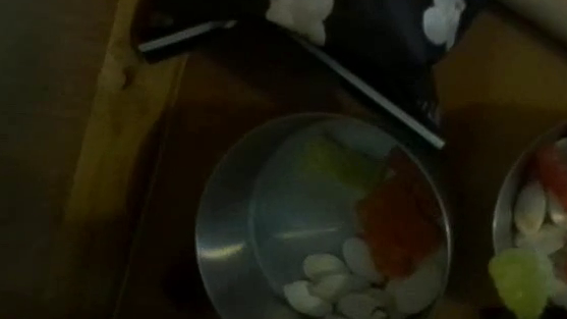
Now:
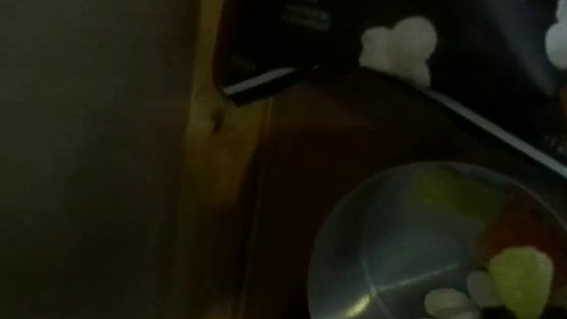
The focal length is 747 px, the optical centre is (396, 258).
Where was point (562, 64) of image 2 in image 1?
[435, 41]
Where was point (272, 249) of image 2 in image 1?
[164, 213]
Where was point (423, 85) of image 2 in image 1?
[318, 42]
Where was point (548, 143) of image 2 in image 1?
[419, 107]
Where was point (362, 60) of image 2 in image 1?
[269, 15]
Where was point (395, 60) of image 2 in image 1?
[297, 18]
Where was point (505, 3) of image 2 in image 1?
out of view
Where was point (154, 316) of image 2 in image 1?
[41, 250]
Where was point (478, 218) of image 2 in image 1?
[357, 188]
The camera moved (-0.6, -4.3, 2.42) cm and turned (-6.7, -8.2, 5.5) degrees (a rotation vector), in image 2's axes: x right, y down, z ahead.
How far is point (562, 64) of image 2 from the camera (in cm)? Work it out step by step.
Same point in image 1: (435, 41)
Lens distortion: small
Without the rotation = (435, 41) rotated by (6.7, 8.2, -5.5) degrees = (521, -70)
Disparity in y = -70 - 64 = -134 px
Pixels from centre = -70 - 258 = -328 px
Depth = (focal length × move down - pixels from centre × move ahead) / disparity = (747 × (-4.3) - (-328) × 2.42) / (-134) = (-3212.1 - (-793.76)) / (-134) = -2418.34 / (-134) = 18.0 cm
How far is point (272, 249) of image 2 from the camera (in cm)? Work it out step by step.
Same point in image 1: (164, 213)
Lens distortion: small
Without the rotation = (164, 213) rotated by (6.7, 8.2, -5.5) degrees = (268, 144)
Disparity in y = 144 - 249 = -105 px
Pixels from centre = 144 - 258 = -114 px
Depth = (focal length × move down - pixels from centre × move ahead) / disparity = (747 × (-4.3) - (-114) × 2.42) / (-105) = (-3212.1 - (-275.88)) / (-105) = -2936.22 / (-105) = 28.0 cm
